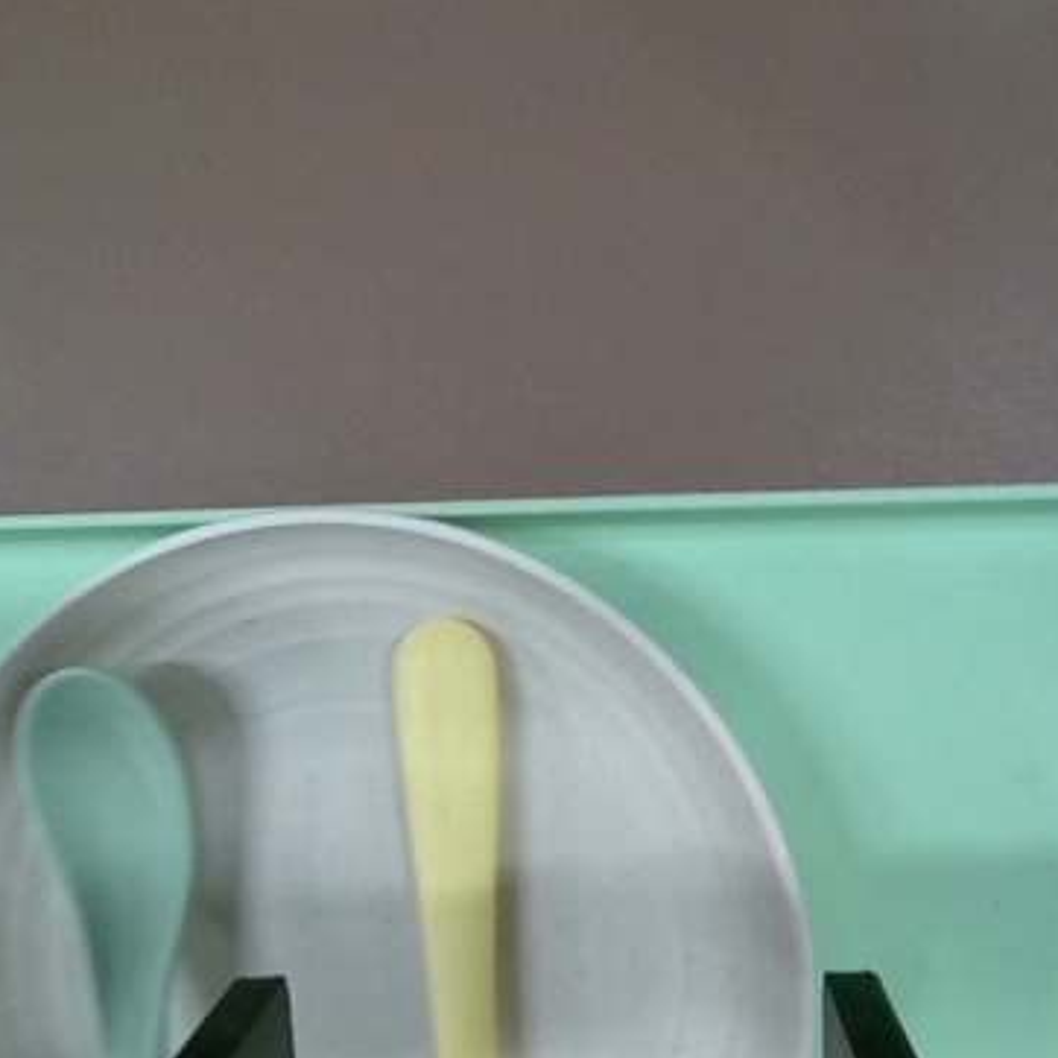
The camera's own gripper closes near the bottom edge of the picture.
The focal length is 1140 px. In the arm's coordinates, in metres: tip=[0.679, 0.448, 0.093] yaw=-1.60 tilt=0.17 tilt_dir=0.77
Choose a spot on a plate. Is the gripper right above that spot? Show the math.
Plate: at (659, 857)
Going straight down, the gripper lands at: (626, 872)
Gap right in the image ≈ 0.007 m
Gap up in the image ≈ 0.003 m
Image right, in the arm's axes = (cos(yaw), sin(yaw)) = (cos(-1.60), sin(-1.60)) = (-0.029, -1.000)
Image up, in the arm's axes = (-sin(yaw), cos(yaw)) = (1.000, -0.029)
Move = gap right · image right + gap up · image up = 0.007 · (-0.029, -1.000) + 0.003 · (1.000, -0.029) = (0.003, -0.007) m
Target = tip + move = (0.679, 0.448) + (0.003, -0.007) = (0.682, 0.441) m
Distance to move = √(0.003² + (-0.007)²) = 0.008 m
Lined up (within 0.02 m)? 0.008 < 0.02, so yes
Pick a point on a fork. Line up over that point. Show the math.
Fork: at (454, 889)
Going straight down, the gripper lands at: (626, 872)
Gap right in the image ≈ -0.037 m
Gap up in the image ≈ -0.002 m
Image right, in the arm's axes = (cos(yaw), sin(yaw)) = (cos(-1.60), sin(-1.60)) = (-0.029, -1.000)
Image up, in the arm's axes = (-sin(yaw), cos(yaw)) = (1.000, -0.029)
Move = gap right · image right + gap up · image up = -0.037 · (-0.029, -1.000) + (-0.002) · (1.000, -0.029) = (-0.001, 0.037) m
Target = tip + move = (0.679, 0.448) + (-0.001, 0.037) = (0.678, 0.485) m
Distance to move = √((-0.001)² + 0.037²) = 0.037 m
Lined up before moving (within 0.02 m)? 0.037 ≥ 0.02, so no
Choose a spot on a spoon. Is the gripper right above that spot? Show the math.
Spoon: at (103, 846)
Going straight down, the gripper lands at: (626, 872)
Gap right in the image ≈ -0.112 m
Gap up in the image ≈ 0.008 m
Image right, in the arm's axes = (cos(yaw), sin(yaw)) = (cos(-1.60), sin(-1.60)) = (-0.029, -1.000)
Image up, in the arm's axes = (-sin(yaw), cos(yaw)) = (1.000, -0.029)
Move = gap right · image right + gap up · image up = -0.112 · (-0.029, -1.000) + 0.008 · (1.000, -0.029) = (0.011, 0.112) m
Target = tip + move = (0.679, 0.448) + (0.011, 0.112) = (0.690, 0.560) m
Distance to move = √(0.011² + 0.112²) = 0.113 m
Lined up (within 0.02 m)? 0.113 ≥ 0.02, so no
